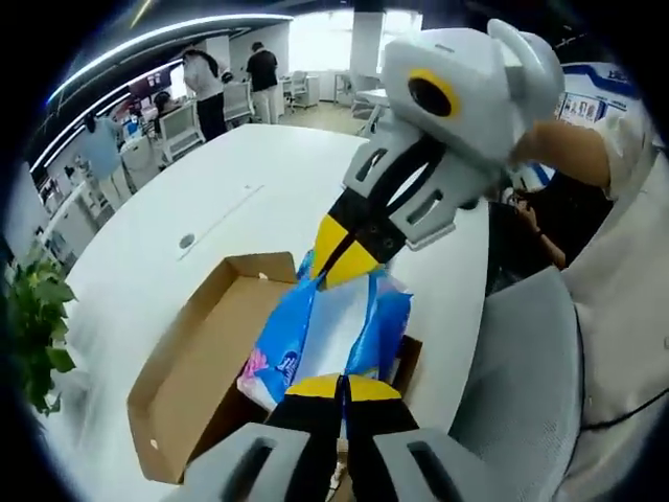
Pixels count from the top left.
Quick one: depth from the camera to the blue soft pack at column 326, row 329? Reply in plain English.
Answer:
Seen from the camera, the blue soft pack at column 326, row 329 lies at a depth of 14.1 centimeters.
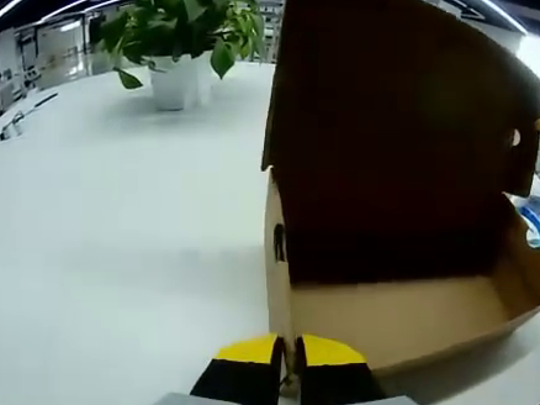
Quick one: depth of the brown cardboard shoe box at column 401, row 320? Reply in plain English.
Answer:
Seen from the camera, the brown cardboard shoe box at column 401, row 320 lies at a depth of 19.0 centimeters.
